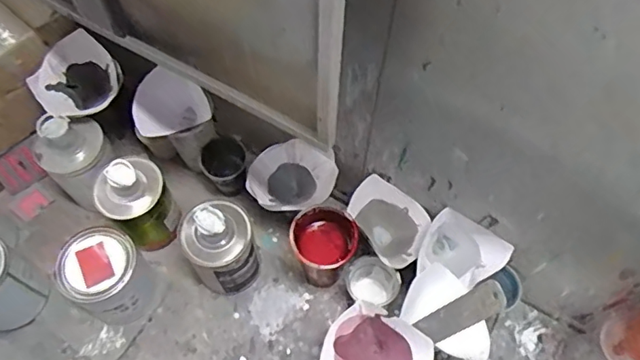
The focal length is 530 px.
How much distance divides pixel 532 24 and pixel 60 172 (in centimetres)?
63.6

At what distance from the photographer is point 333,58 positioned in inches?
17.06

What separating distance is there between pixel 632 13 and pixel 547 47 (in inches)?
2.76

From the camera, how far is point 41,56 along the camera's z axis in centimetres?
74.0

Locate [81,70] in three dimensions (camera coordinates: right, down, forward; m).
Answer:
(-0.354, -0.162, 0.785)

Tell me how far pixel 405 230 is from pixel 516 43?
380mm

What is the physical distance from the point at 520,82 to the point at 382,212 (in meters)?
0.34

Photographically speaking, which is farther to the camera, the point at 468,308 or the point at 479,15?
the point at 468,308

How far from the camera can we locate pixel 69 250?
706 mm

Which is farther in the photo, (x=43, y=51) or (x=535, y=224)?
(x=43, y=51)

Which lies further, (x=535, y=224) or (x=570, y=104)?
(x=535, y=224)

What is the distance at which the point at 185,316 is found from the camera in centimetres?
79.5

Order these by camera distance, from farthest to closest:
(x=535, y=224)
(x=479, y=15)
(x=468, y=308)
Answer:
(x=535, y=224)
(x=468, y=308)
(x=479, y=15)

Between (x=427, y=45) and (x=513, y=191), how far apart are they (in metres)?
0.21

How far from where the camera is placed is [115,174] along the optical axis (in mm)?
704

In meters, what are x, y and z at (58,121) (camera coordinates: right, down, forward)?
(-0.357, -0.080, 0.722)

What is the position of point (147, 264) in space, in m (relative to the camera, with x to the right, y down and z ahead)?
(-0.273, 0.133, 0.832)

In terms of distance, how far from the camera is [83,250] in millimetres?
714

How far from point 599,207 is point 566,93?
16.3cm

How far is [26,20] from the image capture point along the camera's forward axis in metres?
0.90

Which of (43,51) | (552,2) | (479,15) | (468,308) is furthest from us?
(43,51)

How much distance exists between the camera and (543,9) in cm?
40.6

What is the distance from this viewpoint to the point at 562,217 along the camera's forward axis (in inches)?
23.16
